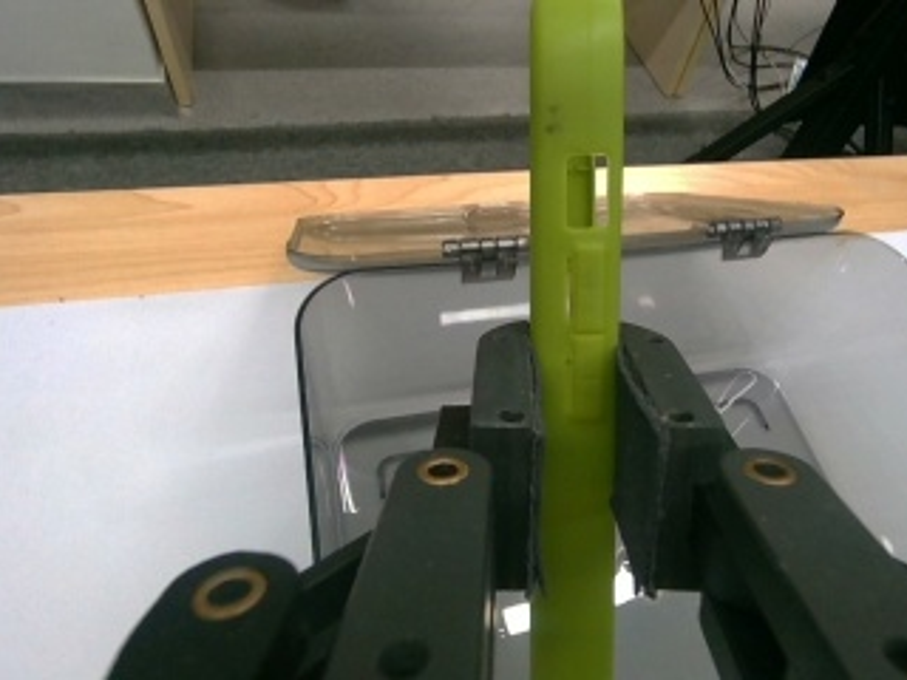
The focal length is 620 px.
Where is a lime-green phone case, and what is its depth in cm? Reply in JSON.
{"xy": [573, 284], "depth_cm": 9.5}
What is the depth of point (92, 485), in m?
0.238
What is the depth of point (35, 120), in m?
1.228
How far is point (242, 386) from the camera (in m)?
0.272
